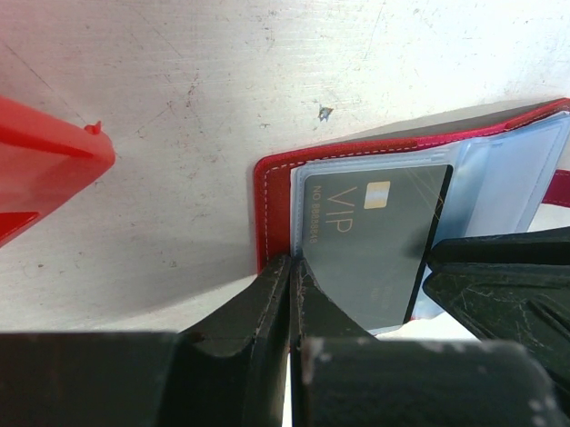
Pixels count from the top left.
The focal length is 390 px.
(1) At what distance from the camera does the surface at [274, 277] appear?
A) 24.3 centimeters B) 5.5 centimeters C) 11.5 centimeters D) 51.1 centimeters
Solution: C
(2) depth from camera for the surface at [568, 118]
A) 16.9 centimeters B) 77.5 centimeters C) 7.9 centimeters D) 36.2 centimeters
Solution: A
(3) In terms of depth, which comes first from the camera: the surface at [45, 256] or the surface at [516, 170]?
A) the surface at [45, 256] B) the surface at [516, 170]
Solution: A
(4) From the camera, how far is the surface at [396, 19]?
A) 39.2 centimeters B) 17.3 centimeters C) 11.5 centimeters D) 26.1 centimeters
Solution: C
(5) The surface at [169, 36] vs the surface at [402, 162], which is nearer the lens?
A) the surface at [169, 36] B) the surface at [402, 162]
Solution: A
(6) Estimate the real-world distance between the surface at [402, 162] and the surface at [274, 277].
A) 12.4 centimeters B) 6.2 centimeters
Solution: B
